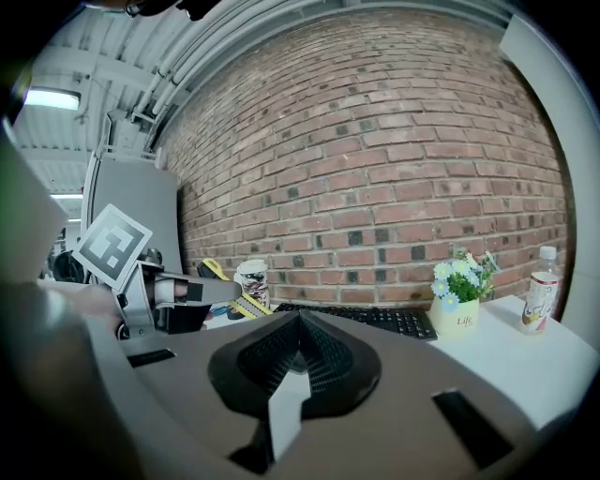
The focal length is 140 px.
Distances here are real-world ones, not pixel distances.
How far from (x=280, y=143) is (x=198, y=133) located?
757mm

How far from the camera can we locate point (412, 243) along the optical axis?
33.3 centimetres

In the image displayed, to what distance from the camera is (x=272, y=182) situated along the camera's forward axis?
0.490 metres

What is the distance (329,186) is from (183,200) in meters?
0.960

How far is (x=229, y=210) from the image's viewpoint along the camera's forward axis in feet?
1.934

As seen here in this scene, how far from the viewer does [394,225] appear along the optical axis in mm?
351

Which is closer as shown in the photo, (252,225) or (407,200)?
(407,200)

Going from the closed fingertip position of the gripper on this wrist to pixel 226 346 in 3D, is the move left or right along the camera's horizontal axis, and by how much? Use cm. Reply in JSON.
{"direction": "left", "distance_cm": 2.9}

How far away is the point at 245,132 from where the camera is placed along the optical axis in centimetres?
53.2

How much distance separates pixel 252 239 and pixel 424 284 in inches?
23.83

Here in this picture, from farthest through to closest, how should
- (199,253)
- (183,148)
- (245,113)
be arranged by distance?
(183,148) > (199,253) > (245,113)

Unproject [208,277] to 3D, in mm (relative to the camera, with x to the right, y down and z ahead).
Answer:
(-129, 51, 175)

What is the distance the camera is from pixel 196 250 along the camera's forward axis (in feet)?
2.399

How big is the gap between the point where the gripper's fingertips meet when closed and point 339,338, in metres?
0.050

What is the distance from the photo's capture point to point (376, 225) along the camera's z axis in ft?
1.217

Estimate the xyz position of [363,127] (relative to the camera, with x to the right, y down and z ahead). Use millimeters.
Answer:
(196, -357, 352)

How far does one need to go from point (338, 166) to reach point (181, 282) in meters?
0.457

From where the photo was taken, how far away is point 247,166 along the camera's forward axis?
0.533m

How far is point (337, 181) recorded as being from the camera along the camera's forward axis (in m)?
0.402

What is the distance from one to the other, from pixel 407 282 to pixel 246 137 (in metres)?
0.826

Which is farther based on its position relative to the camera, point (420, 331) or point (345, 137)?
point (345, 137)

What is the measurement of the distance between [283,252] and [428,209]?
47.1 centimetres

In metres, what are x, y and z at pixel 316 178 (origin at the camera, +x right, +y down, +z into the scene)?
(0.050, -0.199, 0.429)

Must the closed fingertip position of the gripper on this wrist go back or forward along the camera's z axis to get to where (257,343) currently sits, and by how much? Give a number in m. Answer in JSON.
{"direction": "back", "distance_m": 0.044}

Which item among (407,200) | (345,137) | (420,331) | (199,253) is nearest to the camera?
(420,331)

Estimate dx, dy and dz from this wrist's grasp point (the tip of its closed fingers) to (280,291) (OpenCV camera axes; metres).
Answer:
(-0.068, 0.135, 0.405)

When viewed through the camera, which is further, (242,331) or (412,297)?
(412,297)
